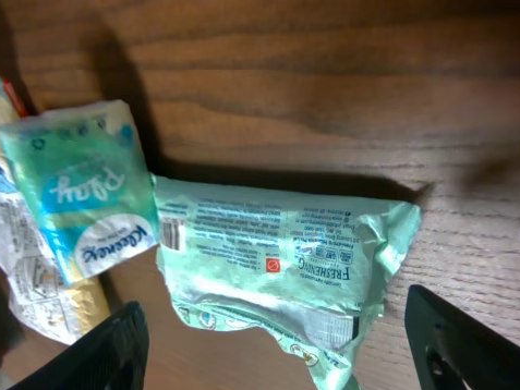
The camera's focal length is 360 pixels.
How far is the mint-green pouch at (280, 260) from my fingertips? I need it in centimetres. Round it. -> About 3 centimetres.
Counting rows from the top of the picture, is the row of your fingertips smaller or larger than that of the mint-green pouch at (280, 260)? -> Larger.
